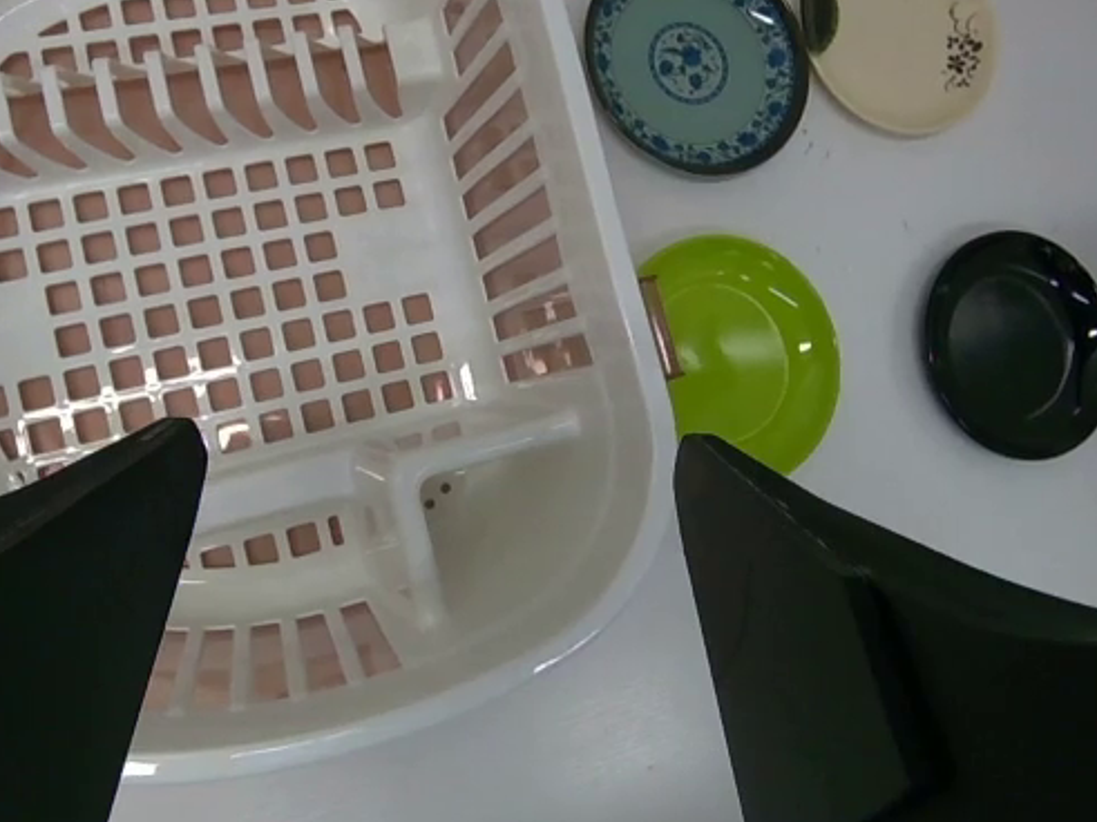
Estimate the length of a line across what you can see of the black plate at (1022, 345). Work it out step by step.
True span ≈ 14.9 cm
Edges: (1002, 231), (1035, 458)
Span in the image = √((1035 − 1002)² + (458 − 231)²) = 229 px
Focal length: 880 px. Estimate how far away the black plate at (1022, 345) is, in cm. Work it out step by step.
Distance = focal length × true span / span in the image = 880 × 14.9 / 229 = 57.3 cm
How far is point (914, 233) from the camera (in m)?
0.57
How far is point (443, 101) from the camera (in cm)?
46.2
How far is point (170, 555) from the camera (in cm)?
13.8
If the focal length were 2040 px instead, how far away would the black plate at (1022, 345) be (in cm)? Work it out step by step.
Distance = focal length × true span / span in the image = 2040 × 14.9 / 229 = 132.7 cm
